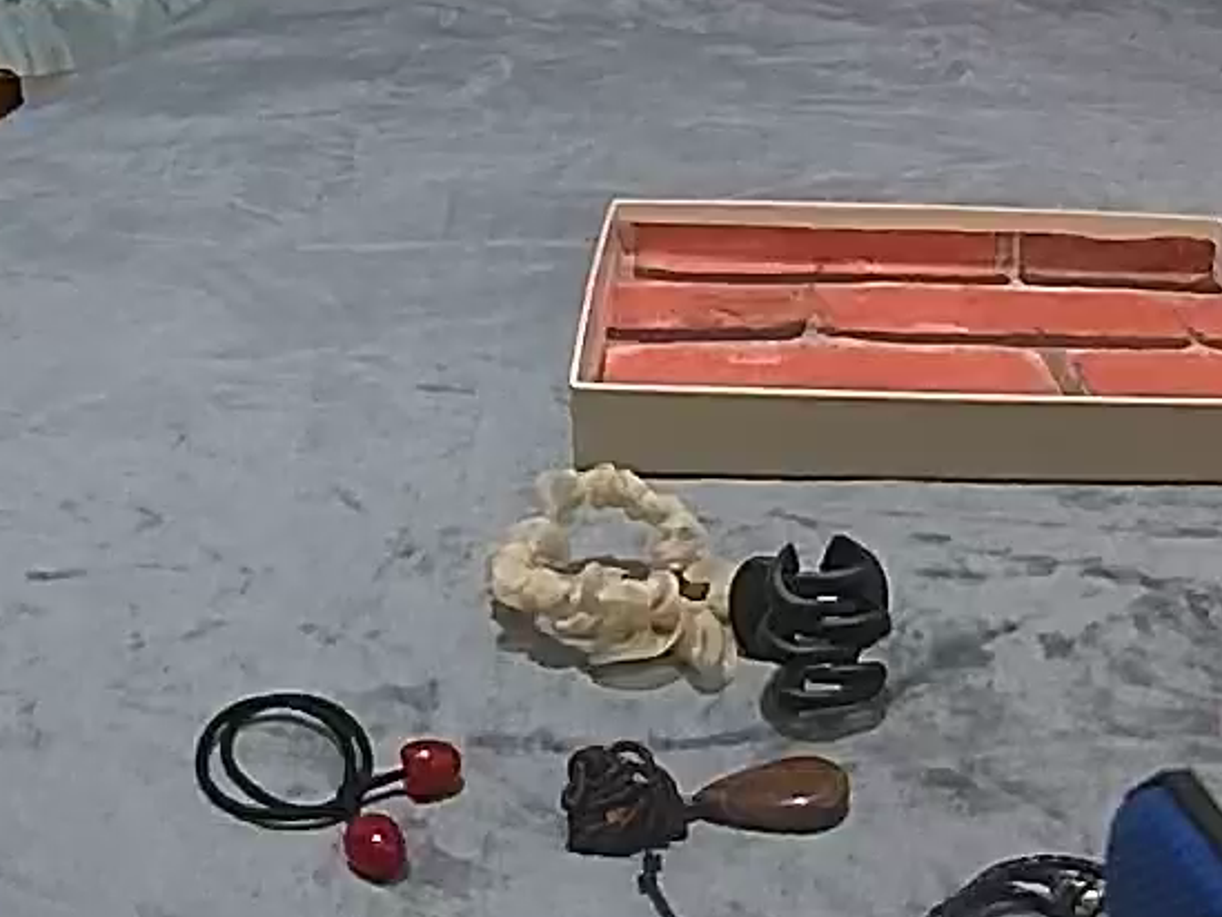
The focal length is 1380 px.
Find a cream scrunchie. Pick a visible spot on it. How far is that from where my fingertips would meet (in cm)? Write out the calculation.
Where the fingertips would meet: pixel (533, 739), depth ≈ 13.1 cm
Cream scrunchie: pixel (624, 613), depth ≈ 39.1 cm
Ahead = object depth − fingertip depth = 39.1 − 13.1 = 26.0 cm
Right of the fingertips ≈ 2.5 cm
Down from the fingertips ≈ 3.2 cm
Distance = √(ahead² + right² + down²) = √(26.0² + 2.5² + 3.2²) = 26.3 cm
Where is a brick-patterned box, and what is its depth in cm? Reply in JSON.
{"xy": [749, 341], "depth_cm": 61.0}
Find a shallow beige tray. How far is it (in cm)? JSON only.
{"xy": [673, 432], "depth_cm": 49.4}
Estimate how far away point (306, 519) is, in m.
0.484
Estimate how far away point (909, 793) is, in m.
0.341
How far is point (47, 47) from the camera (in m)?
2.078
